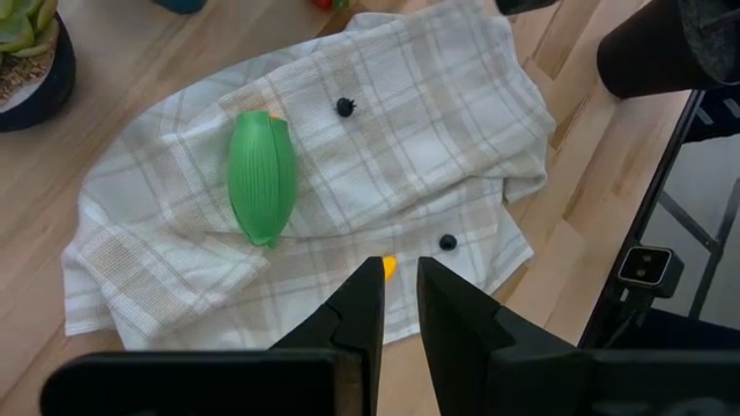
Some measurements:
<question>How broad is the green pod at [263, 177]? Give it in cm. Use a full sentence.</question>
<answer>Side to side, the width of the green pod at [263, 177] is about 4.4cm.</answer>
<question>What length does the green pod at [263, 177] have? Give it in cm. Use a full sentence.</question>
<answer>The longest side of the green pod at [263, 177] is approximately 8.9cm.</answer>
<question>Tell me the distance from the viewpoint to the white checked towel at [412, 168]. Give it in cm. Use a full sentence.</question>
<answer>The white checked towel at [412, 168] appears at a camera distance of 32.6cm.</answer>
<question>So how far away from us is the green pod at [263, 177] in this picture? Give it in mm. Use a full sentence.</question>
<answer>Looking through the camera, the green pod at [263, 177] is about 239mm away.</answer>
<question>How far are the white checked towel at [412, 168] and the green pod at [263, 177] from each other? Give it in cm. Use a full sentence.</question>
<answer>Between the white checked towel at [412, 168] and the green pod at [263, 177], the distance is 13.7cm.</answer>
